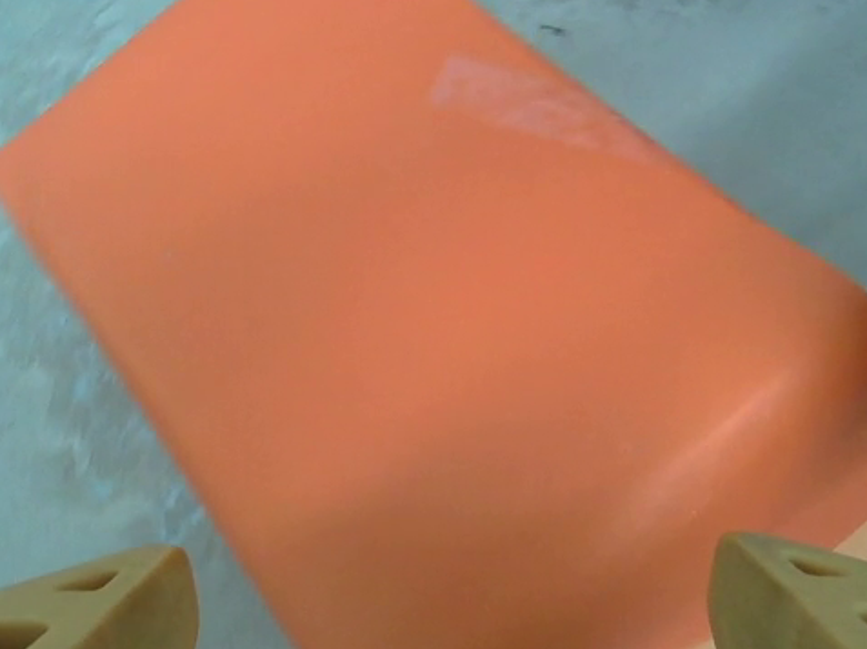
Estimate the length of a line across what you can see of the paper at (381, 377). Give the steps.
Real span ≈ 14.5 cm
Opposite edges: (202, 496), (692, 172)
Apparent span = √((692 - 202)² + (496 - 172)²) = 587 px
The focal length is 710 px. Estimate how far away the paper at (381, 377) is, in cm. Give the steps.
Depth = focal length × real span / apparent span = 710 × 14.5 / 587 = 17.5 cm
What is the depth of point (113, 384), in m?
0.260
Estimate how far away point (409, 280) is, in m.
0.179
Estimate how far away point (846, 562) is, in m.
0.080
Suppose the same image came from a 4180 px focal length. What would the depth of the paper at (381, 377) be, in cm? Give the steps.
Depth = focal length × real span / apparent span = 4180 × 14.5 / 587 = 103.3 cm
